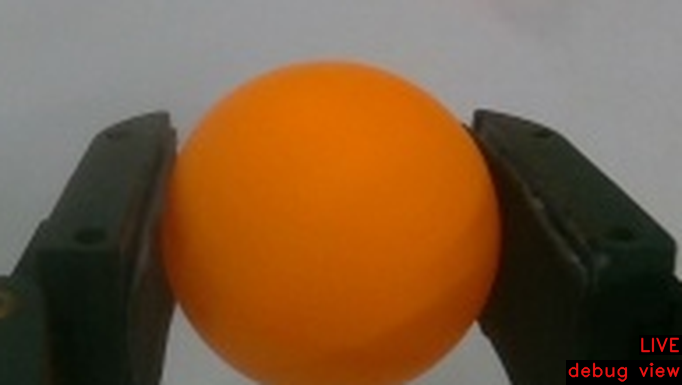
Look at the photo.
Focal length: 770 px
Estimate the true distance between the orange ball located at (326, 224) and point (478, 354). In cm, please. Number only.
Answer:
13.9
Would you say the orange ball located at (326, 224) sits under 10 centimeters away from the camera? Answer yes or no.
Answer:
yes
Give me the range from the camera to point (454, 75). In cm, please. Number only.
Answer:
23.8
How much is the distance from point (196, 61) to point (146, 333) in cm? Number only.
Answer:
15.0
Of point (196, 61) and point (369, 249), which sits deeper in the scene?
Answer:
point (196, 61)
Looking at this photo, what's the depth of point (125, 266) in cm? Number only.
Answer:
7.3
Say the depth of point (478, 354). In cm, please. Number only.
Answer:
19.8
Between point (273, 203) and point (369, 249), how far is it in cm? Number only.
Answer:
0.9
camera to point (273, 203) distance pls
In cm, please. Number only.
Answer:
7.0
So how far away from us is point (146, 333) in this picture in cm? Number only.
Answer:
8.1
